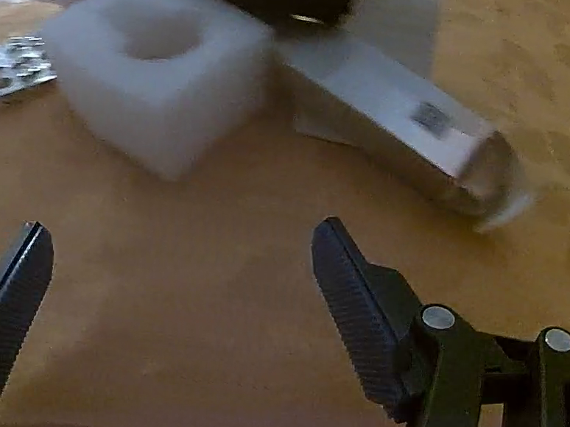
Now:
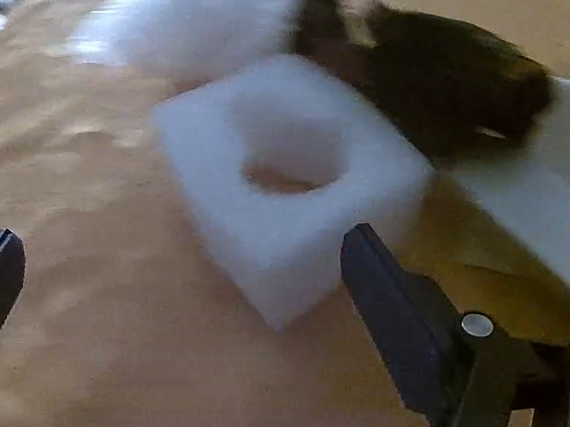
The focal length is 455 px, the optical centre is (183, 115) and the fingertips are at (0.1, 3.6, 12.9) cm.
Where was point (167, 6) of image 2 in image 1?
out of view
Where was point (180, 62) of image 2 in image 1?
out of view
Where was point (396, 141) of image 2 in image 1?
[235, 19]
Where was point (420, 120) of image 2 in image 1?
[252, 5]
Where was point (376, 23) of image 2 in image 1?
out of view
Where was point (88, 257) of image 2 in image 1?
out of view
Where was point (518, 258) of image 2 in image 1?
[339, 117]
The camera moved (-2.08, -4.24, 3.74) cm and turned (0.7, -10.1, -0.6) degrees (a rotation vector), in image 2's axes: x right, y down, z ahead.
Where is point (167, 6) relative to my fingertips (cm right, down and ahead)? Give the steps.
Match in image 1: out of view, so can't triangulate
Depth ≈ 17.5 cm
Right of the camera = (x − centre x) × depth ÷ focal length = (167 − 183) × 17.5 ÷ 455 = -0.6 cm
Down from the camera = (y − centre y) × depth ÷ focal length = (6 − 115) × 17.5 ÷ 455 = -4.2 cm
From the fingertips = (right, down, depth) − fingertips = (-0.6, -4.2, 17.5) − (0.1, 3.6, 12.9) = (-0.7, -7.8, 4.6) cm
Would closing now pinch that exact spot? no
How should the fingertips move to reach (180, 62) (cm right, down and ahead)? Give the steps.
Match in image 1: out of view, so can't triangulate
Depth ≈ 18.2 cm
Right of the camera = (x − centre x) × depth ÷ focal length = (180 − 183) × 18.2 ÷ 455 = -0.1 cm
Down from the camera = (y − centre y) × depth ÷ focal length = (62 − 115) × 18.2 ÷ 455 = -2.1 cm
From the fingertips = (right, down, depth) − fingertips = (-0.1, -2.1, 18.2) − (0.1, 3.6, 12.9) = (-0.2, -5.7, 5.3) cm
Would closing now pinch that exact spot? no
